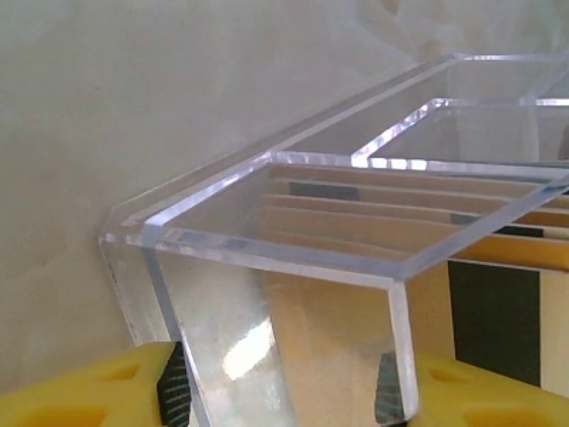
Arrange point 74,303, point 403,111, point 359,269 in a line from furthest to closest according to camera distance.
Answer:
point 403,111, point 74,303, point 359,269

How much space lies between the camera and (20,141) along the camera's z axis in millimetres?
78

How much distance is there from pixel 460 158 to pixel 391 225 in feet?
0.070

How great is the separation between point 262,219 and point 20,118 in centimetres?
3.8

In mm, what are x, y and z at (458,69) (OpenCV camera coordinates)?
(44, -36, 138)

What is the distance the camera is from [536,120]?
10.1cm

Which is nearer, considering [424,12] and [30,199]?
[30,199]

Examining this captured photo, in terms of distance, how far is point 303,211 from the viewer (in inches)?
3.46

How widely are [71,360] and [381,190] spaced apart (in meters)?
0.057

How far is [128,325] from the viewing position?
0.321 feet

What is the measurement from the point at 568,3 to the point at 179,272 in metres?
0.148

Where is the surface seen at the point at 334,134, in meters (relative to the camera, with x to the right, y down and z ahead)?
(0.010, -0.016, 0.110)

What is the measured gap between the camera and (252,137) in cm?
10.4

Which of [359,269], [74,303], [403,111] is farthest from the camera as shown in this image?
[403,111]

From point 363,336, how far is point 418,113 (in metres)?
0.062

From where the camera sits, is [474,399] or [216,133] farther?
[216,133]

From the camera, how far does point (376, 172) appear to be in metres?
0.093

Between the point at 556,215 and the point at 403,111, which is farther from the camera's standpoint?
the point at 403,111

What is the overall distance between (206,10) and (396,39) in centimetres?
5.0

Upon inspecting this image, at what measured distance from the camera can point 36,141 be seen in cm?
8.0

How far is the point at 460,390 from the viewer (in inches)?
2.98

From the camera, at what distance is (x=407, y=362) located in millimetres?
72

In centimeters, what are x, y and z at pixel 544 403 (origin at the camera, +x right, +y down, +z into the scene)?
(3.3, 2.4, 7.2)
